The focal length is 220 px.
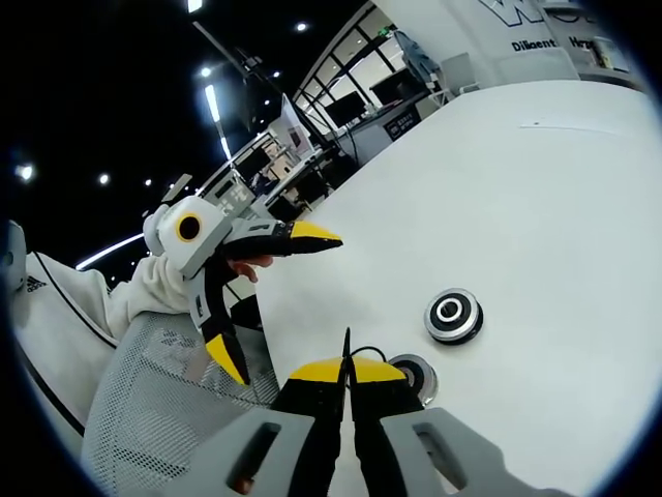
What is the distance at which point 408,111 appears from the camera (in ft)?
5.883

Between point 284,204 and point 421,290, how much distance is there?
348.4 cm

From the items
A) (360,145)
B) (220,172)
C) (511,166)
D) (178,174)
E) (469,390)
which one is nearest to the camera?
(469,390)

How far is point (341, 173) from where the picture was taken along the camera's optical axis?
8.561 ft

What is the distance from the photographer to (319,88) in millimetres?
3601

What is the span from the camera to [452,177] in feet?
0.961

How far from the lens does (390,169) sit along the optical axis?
0.487 meters

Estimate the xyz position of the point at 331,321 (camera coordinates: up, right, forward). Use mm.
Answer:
(-75, -11, 237)

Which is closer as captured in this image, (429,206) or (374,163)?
(429,206)

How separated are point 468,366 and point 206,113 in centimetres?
431.4

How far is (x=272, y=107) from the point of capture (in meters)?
3.774

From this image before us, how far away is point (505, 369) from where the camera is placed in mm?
95

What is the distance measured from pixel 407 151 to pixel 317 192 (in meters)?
2.931

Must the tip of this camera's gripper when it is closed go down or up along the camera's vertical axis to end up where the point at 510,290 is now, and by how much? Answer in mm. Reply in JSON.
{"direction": "up", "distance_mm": 34}

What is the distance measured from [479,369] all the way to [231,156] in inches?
210.64

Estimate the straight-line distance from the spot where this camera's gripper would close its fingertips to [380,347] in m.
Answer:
0.060

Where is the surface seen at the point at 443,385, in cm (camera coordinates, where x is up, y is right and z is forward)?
(-8.8, 6.9, 11.7)

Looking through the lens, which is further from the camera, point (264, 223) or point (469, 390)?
point (264, 223)

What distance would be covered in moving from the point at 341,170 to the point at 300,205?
3.777ft

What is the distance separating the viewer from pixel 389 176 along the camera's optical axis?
0.453m

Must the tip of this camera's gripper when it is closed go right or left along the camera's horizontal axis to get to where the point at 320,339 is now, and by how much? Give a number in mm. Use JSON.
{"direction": "left", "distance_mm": 27}

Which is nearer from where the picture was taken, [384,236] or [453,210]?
[453,210]

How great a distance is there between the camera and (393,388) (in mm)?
71

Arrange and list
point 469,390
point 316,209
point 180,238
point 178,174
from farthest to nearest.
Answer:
1. point 178,174
2. point 316,209
3. point 180,238
4. point 469,390

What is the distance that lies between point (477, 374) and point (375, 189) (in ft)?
1.301

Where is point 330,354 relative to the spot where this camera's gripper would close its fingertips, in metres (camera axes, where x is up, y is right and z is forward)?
(-0.037, -0.015, 0.076)

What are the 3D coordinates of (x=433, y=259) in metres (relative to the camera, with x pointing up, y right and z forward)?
(-0.005, 0.094, 0.208)
